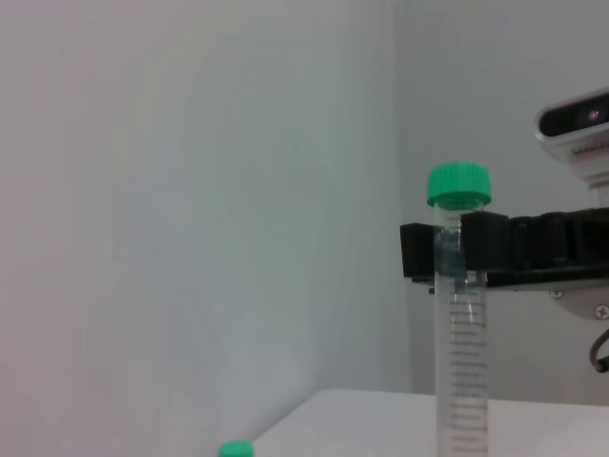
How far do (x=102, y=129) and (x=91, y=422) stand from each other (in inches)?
9.22

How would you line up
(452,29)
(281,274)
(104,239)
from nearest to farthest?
(104,239) → (281,274) → (452,29)

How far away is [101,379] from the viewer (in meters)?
0.469

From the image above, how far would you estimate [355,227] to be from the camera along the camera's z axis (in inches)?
33.76

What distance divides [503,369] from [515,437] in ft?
1.118

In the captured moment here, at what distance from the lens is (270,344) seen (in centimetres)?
66.6

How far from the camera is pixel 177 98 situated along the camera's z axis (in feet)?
1.814

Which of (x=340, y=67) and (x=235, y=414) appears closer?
(x=235, y=414)

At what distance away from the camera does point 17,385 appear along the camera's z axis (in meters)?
0.408

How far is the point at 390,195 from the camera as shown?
38.19 inches

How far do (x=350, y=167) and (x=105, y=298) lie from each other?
0.467 metres

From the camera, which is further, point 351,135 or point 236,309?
point 351,135

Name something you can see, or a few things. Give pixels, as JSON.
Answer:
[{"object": "tube", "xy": [459, 342]}]

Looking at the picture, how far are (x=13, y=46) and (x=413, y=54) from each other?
0.715 m

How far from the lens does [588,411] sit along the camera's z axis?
0.636m

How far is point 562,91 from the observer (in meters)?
0.881

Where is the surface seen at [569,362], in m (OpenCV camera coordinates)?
(0.387, 0.195, 0.860)

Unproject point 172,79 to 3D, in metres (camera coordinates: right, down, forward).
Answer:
(-0.124, -0.140, 0.549)
